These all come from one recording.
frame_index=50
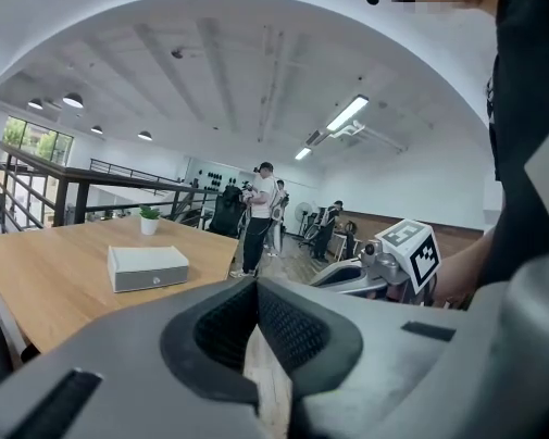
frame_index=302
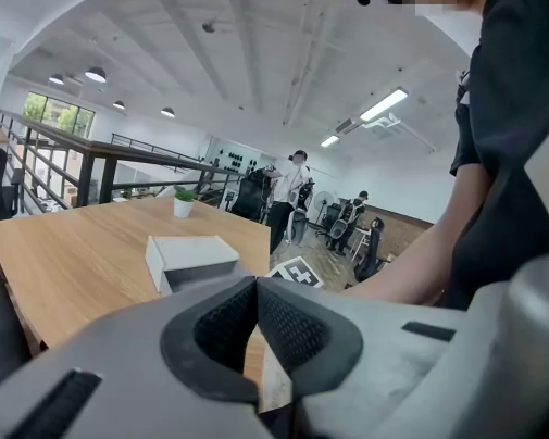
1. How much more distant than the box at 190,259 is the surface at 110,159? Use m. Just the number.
0.18
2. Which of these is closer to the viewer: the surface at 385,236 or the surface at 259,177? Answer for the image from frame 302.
surface at 259,177
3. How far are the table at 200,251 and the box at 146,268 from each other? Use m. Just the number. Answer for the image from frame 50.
0.45
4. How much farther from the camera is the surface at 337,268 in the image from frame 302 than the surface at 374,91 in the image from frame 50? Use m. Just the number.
0.98
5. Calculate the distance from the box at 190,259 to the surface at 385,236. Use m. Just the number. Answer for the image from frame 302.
4.16
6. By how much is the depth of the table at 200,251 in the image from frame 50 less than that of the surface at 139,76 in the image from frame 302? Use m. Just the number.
2.30
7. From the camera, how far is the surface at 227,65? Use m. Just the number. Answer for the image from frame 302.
3.01
